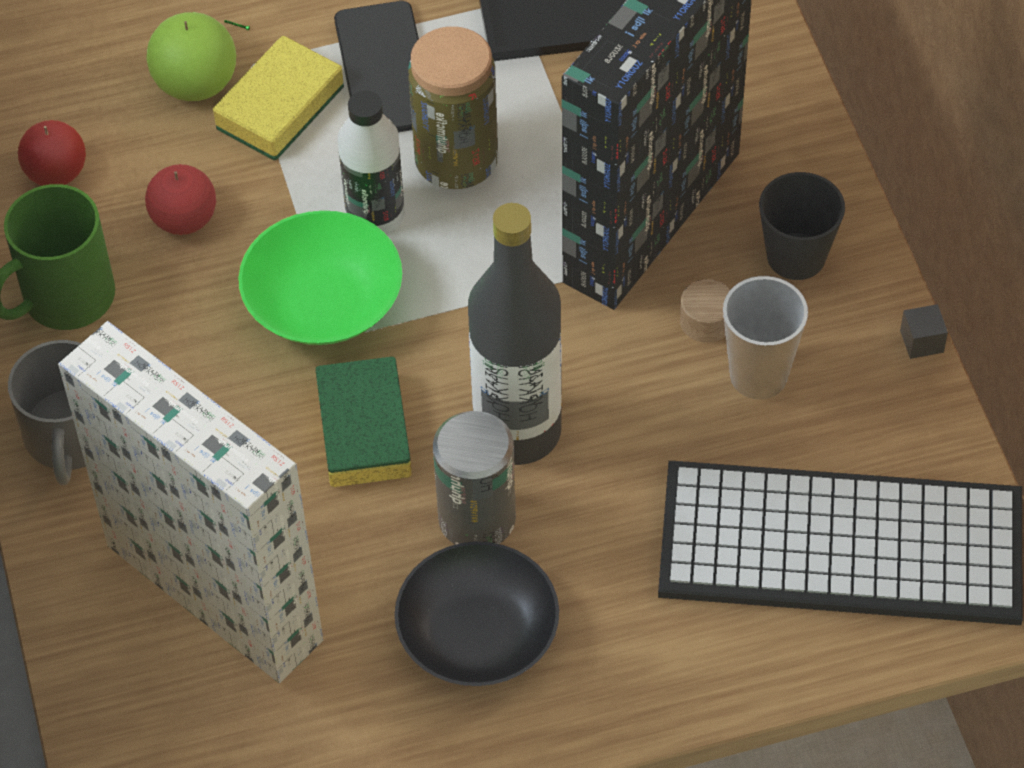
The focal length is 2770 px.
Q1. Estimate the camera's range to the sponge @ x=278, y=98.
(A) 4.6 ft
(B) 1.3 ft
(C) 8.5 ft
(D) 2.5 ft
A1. (C) 8.5 ft

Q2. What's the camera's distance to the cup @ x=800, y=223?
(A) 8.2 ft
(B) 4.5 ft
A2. (A) 8.2 ft

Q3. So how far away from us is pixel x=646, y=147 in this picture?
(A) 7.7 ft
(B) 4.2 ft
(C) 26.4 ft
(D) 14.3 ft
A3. (A) 7.7 ft

